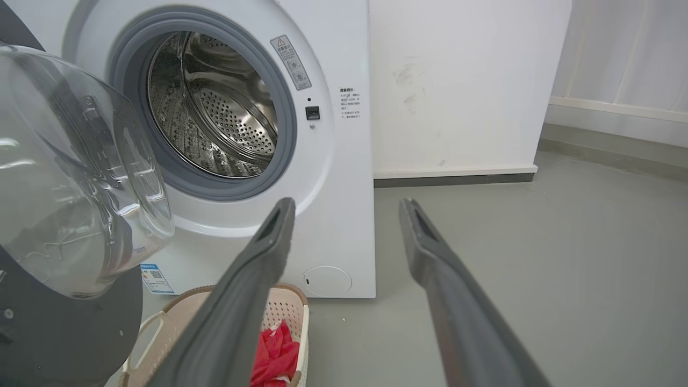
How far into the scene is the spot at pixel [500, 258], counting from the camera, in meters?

0.764 m.

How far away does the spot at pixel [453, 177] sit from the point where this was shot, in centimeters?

Close to 111.0 cm.

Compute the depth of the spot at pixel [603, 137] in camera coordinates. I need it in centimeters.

About 127.3 cm.

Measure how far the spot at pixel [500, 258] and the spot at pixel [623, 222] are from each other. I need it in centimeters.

The distance is about 47.9 cm.

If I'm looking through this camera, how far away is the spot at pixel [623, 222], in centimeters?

Approximately 82.9 cm.

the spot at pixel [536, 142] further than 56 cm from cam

Yes.

